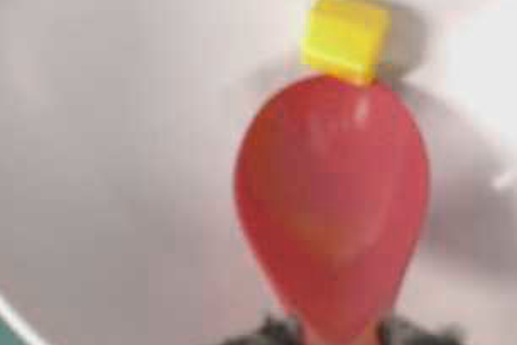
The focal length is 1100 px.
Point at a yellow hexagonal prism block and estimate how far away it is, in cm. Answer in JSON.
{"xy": [343, 36], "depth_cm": 21.3}
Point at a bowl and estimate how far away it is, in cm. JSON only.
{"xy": [44, 95], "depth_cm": 21.4}
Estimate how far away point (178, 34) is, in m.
0.226
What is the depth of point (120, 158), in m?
0.223
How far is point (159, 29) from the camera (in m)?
0.224
